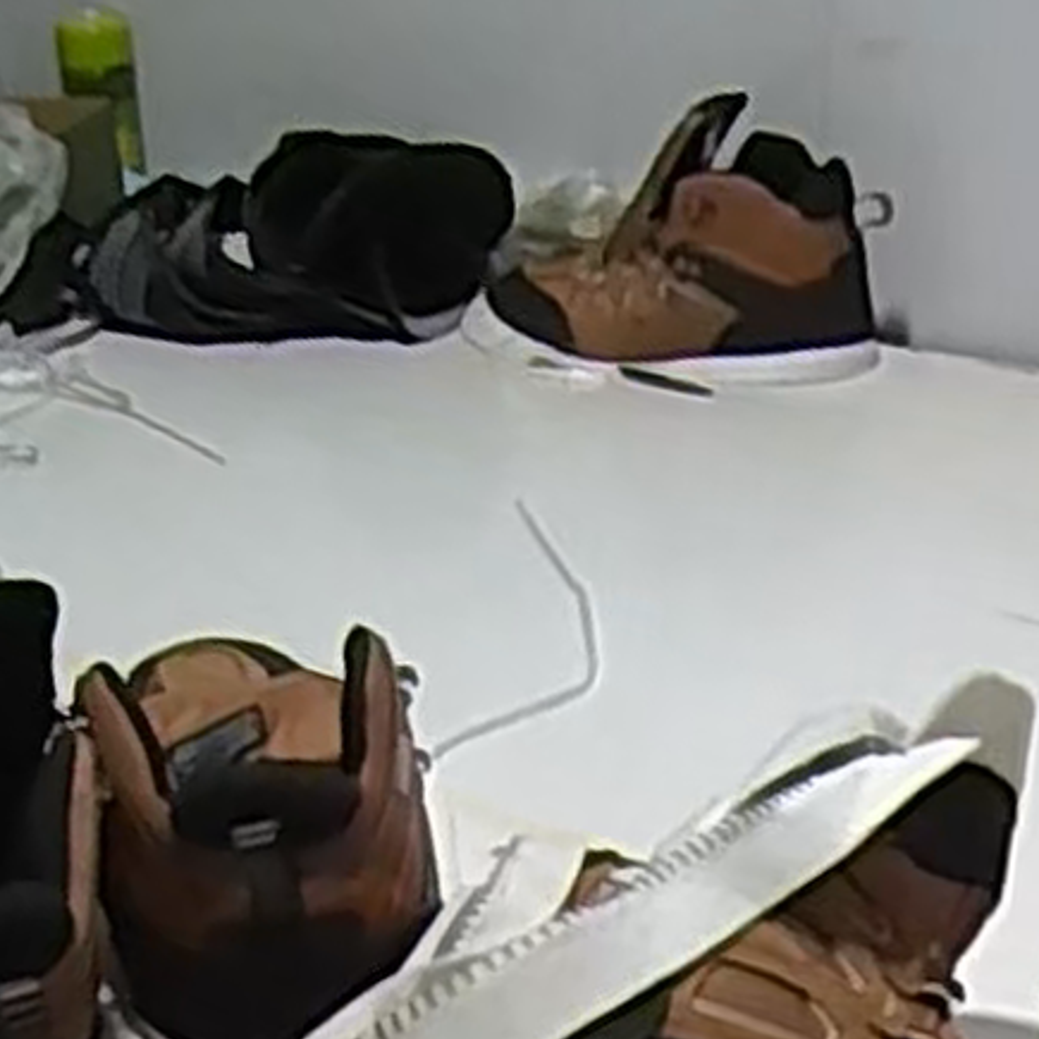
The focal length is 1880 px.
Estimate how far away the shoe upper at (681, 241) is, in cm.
127.5
